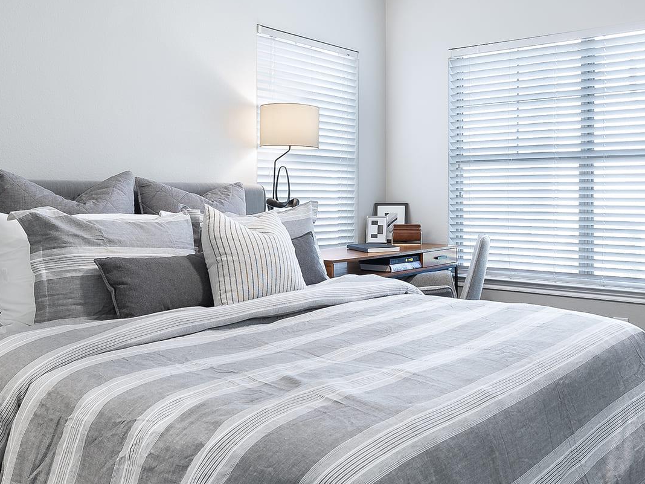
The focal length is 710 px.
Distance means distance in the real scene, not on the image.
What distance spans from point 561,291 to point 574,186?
25.2 inches

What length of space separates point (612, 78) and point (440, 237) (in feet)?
5.00

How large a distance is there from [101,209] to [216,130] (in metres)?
1.08

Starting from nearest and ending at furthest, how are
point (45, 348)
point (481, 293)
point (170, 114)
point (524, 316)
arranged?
1. point (45, 348)
2. point (524, 316)
3. point (170, 114)
4. point (481, 293)

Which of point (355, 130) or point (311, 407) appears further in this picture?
point (355, 130)

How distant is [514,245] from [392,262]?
0.93 meters

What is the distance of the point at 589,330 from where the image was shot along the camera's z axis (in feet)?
7.18

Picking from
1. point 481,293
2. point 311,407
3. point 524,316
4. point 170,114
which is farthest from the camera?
point 481,293

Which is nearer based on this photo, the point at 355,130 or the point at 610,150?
the point at 610,150

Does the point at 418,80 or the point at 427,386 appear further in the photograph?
the point at 418,80

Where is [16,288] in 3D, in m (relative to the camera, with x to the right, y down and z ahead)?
(-1.01, 0.15, 2.52)

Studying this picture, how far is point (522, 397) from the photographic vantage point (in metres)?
1.64

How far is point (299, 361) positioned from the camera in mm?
1893

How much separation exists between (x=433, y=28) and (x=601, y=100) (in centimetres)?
129

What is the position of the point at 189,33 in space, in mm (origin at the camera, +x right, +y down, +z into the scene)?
(-673, -1082, 3666)

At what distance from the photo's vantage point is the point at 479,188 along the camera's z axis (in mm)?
4555

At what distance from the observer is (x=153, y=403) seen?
62.6 inches

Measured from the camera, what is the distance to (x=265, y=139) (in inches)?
148

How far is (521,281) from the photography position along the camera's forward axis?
4376mm

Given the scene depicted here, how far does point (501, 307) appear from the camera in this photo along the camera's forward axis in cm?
256

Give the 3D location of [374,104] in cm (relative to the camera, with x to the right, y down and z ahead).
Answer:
(37, -97, 486)

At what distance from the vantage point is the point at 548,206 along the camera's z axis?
13.9ft

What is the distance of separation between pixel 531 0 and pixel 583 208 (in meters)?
1.32
